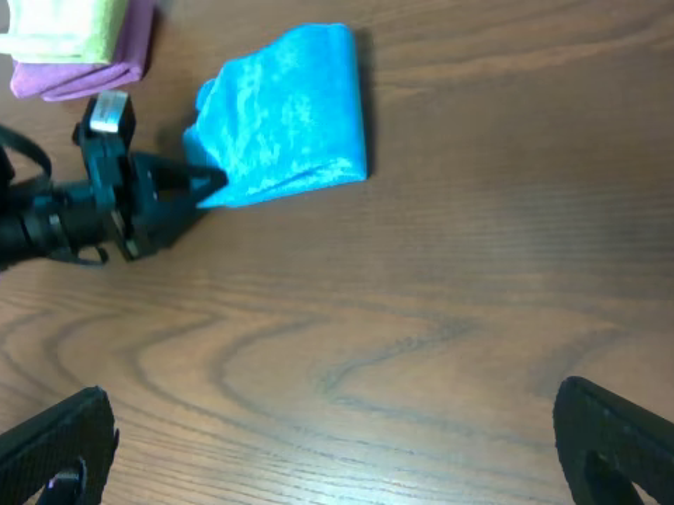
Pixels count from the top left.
(1) How far is the point at x=344, y=449 away from the point at x=7, y=176?
(1) 12 cm
(2) 30 cm
(3) 19 cm
(4) 8 cm
Solution: (2)
(2) Find the distance between the point at x=138, y=261 and the camera.
(1) 42 cm
(2) 21 cm
Solution: (1)
(3) I'm wondering how far the point at x=106, y=373 is from the point at x=201, y=453.
(1) 13 cm
(2) 7 cm
Solution: (1)
(4) I need to know if the point at x=201, y=453 is closer than 20 cm to the camera.
(1) No
(2) Yes
Solution: (1)
